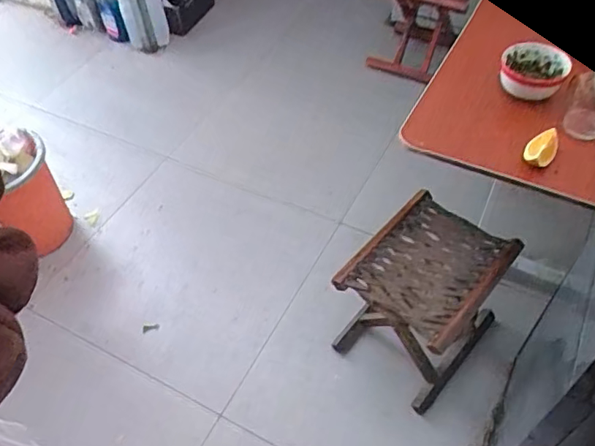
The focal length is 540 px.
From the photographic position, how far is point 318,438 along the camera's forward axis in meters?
1.121

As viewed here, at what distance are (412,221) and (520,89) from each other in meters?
0.334

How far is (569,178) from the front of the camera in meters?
0.938

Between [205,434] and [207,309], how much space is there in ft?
0.987

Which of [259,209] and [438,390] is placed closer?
[438,390]

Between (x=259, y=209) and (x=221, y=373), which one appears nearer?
(x=221, y=373)

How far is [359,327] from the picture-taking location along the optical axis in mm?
1234

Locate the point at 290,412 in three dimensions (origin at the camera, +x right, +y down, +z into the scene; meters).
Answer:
(-0.015, 0.404, 1.159)

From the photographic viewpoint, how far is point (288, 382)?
1.197 meters

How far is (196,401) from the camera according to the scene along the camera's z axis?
3.843 feet

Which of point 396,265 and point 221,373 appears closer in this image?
point 396,265

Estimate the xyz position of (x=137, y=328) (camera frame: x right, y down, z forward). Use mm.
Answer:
(-376, 249, 1282)

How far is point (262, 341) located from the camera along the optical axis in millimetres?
1255

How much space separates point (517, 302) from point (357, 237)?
0.424 metres

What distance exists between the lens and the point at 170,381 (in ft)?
3.946

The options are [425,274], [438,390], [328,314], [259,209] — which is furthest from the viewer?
[259,209]

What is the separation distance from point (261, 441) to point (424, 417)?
33.7 cm

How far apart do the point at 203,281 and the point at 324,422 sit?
0.479 meters

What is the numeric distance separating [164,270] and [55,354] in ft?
1.142

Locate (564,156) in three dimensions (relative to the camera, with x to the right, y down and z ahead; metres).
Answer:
(0.474, -0.117, 0.965)

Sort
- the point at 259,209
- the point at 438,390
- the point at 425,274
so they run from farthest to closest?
the point at 259,209, the point at 438,390, the point at 425,274

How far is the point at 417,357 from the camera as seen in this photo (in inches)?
46.46

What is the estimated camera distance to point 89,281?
1340 mm
